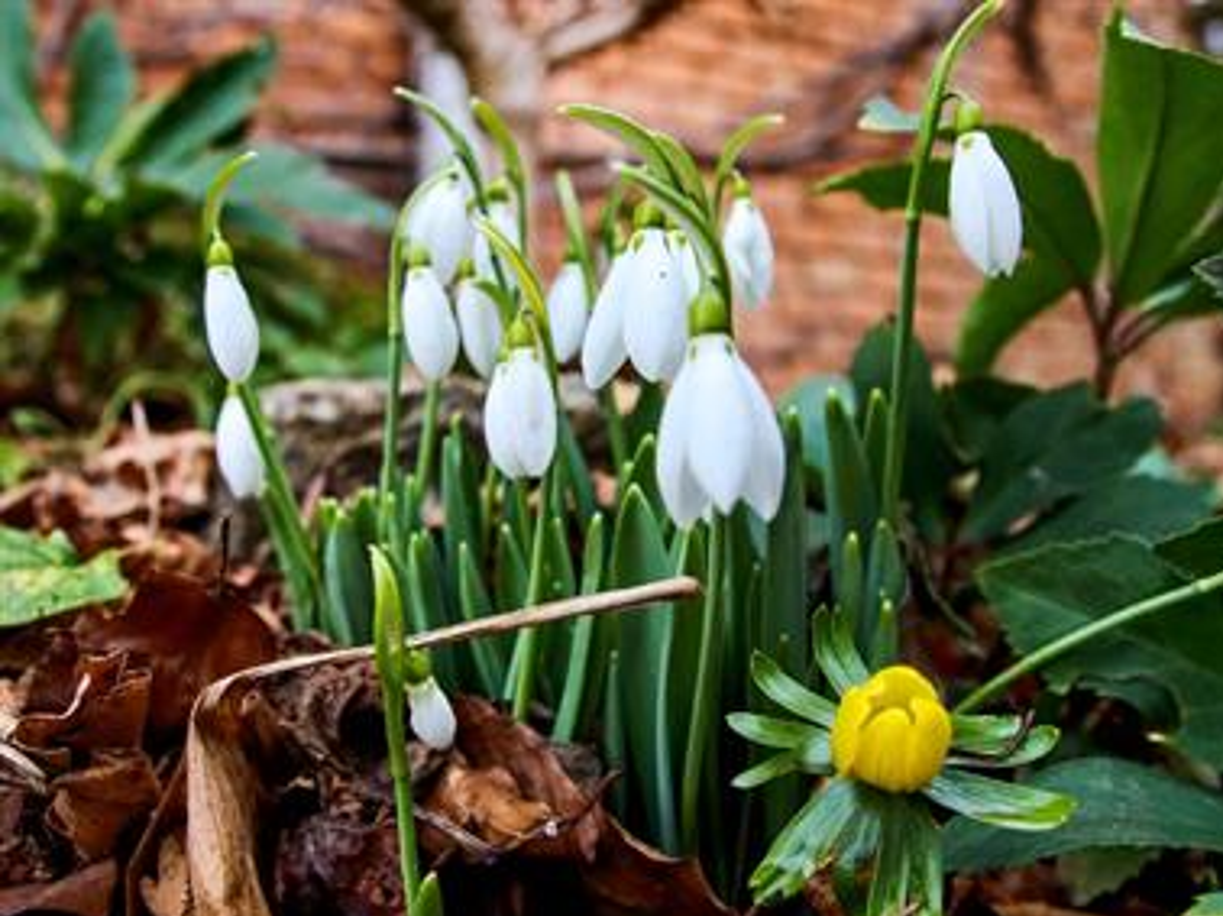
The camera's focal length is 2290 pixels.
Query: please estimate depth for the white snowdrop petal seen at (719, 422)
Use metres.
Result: 0.295 m
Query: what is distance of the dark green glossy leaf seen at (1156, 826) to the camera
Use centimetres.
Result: 33.8 cm
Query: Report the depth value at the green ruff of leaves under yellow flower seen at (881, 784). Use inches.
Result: 12.3 in
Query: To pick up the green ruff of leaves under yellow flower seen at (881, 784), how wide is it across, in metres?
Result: 0.038 m
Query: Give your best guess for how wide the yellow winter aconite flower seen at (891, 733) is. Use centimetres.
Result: 1.7 cm
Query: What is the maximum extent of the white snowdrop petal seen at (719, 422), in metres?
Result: 0.023 m
